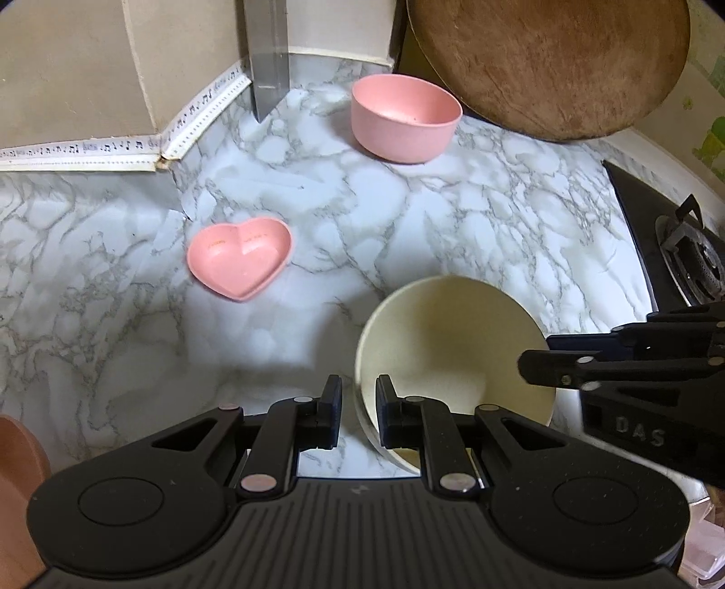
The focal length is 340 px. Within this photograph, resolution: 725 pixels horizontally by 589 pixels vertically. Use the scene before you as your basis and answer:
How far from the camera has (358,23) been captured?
11.92 inches

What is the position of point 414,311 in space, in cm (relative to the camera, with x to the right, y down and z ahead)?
(3.0, 0.5, 18.5)

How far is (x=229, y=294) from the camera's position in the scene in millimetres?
226

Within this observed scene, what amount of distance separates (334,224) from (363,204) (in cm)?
3.5

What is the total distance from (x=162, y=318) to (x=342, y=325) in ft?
0.438

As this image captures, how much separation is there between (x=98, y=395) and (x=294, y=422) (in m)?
0.199

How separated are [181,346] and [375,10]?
1.313ft

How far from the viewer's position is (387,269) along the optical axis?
0.261 metres

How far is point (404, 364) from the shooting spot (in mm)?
188

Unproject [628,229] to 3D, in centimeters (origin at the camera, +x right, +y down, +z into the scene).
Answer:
(36.1, -9.9, 34.2)

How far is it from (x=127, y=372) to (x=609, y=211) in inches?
21.55

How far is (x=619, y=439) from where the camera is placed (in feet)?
0.274

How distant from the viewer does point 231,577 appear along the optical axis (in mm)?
36

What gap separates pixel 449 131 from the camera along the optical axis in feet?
0.939

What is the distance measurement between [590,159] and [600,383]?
48.7 centimetres

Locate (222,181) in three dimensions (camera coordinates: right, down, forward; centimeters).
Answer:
(-12.9, -11.4, 29.0)

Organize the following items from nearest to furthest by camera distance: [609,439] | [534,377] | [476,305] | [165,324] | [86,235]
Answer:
[609,439] → [534,377] → [476,305] → [165,324] → [86,235]

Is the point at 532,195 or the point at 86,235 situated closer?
the point at 86,235

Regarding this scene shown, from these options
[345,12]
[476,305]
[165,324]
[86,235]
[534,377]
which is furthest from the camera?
[345,12]

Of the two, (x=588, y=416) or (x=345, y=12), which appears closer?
(x=588, y=416)

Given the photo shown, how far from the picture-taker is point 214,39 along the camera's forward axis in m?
0.220

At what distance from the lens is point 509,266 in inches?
10.92
